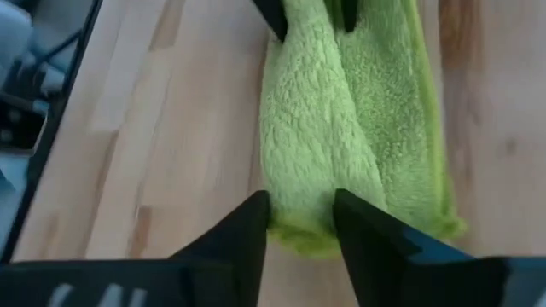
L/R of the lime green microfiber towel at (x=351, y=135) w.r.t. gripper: Right
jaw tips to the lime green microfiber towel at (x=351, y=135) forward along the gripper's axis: 0.8 cm
